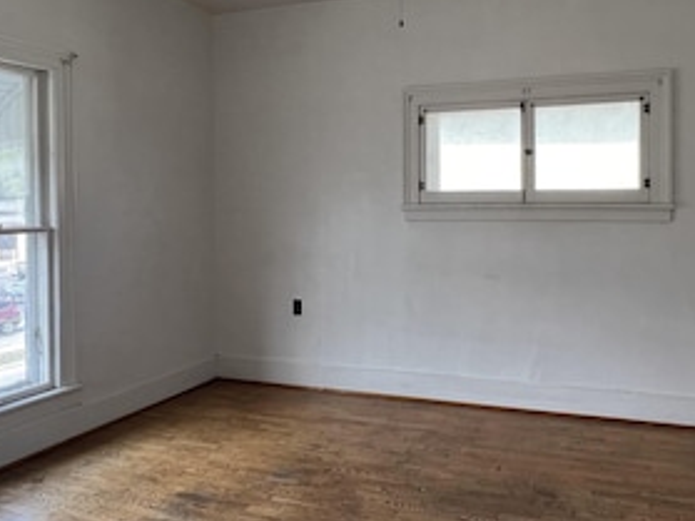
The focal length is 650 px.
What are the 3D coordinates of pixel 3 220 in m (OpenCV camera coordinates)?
(-1.71, -0.23, 3.50)

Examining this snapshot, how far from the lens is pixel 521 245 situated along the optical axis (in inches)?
152

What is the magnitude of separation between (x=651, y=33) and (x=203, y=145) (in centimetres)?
304

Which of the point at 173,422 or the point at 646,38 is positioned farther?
the point at 173,422

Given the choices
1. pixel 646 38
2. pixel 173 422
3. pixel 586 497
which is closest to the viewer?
pixel 586 497

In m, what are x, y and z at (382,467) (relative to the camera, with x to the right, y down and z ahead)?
(0.20, 0.99, 3.23)

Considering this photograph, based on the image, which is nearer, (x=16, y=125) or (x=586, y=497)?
(x=586, y=497)

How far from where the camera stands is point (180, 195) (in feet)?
14.8

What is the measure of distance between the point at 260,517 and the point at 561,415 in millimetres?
1929

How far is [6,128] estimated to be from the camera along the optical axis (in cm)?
348

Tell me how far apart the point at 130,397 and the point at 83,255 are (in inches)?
37.2

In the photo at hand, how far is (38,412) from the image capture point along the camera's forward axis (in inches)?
143

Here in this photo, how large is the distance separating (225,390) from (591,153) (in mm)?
2884

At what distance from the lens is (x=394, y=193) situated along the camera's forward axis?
4.21m

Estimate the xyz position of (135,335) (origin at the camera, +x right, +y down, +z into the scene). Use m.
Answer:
(-1.27, 0.44, 4.23)

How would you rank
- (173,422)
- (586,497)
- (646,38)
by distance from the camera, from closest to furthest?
(586,497), (646,38), (173,422)

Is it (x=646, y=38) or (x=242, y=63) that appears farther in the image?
(x=242, y=63)

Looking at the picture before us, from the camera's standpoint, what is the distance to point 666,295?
3500 millimetres

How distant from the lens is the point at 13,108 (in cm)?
351

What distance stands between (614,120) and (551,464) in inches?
76.2

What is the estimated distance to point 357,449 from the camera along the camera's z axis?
346 cm

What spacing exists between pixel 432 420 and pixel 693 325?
5.22 ft

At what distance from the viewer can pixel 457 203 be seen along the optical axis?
13.2ft
